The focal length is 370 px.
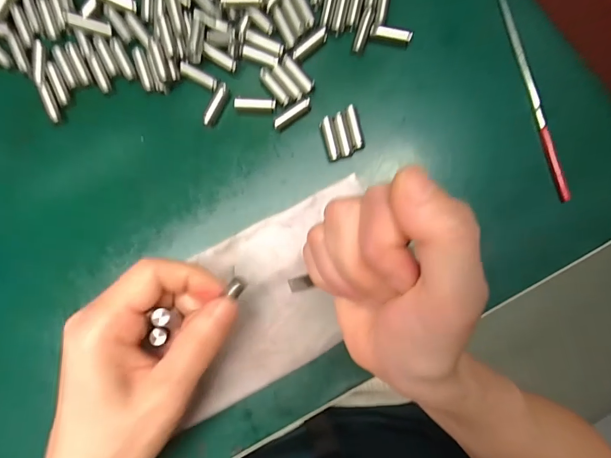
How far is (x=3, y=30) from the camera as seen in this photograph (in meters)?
0.23

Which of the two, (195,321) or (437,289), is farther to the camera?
(195,321)

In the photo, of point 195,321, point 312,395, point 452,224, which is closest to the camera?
point 452,224

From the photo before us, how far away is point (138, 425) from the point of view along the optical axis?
148mm

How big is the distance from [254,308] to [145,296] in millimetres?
70

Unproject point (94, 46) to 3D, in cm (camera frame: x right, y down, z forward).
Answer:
(-12.7, -10.8, 23.3)

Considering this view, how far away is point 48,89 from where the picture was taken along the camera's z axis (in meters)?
0.23

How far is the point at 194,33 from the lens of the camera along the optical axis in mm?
224

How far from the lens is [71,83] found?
0.23 metres

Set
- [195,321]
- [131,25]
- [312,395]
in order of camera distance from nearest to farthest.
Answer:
1. [195,321]
2. [312,395]
3. [131,25]

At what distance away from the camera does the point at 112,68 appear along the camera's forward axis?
0.23 metres

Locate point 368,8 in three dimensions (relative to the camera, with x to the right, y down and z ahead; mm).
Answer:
(38, -131, 231)

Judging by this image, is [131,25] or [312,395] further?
[131,25]

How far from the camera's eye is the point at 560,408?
22.5cm

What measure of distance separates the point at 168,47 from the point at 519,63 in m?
0.21

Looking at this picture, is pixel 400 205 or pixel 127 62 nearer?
pixel 400 205

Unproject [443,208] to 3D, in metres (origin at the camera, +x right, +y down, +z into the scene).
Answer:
(0.044, -0.006, 0.117)

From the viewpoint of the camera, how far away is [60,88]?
231 mm

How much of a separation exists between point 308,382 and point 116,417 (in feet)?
0.34

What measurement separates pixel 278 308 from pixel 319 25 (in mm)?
171

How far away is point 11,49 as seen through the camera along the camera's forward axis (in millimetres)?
233

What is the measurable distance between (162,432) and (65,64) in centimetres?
21.9

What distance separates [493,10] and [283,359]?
9.78 inches
